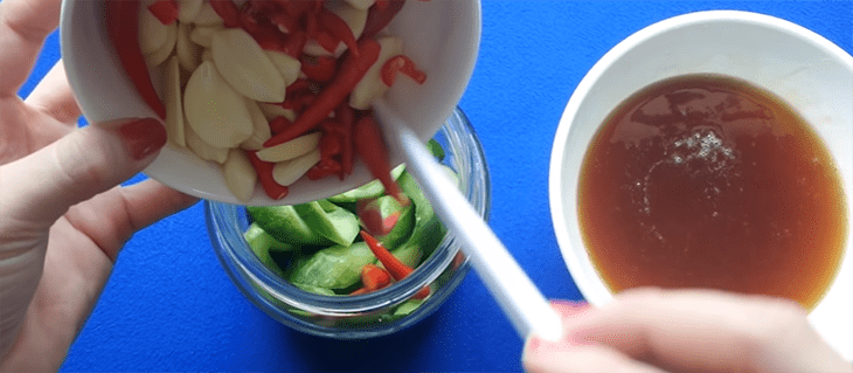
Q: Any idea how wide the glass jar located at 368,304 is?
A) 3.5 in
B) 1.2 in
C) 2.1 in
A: A
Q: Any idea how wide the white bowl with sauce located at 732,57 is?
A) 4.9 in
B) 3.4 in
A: A
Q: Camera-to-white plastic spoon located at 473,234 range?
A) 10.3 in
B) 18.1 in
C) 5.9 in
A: A
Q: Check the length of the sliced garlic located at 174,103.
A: 1.0 in
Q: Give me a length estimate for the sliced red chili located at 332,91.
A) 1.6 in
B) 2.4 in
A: A
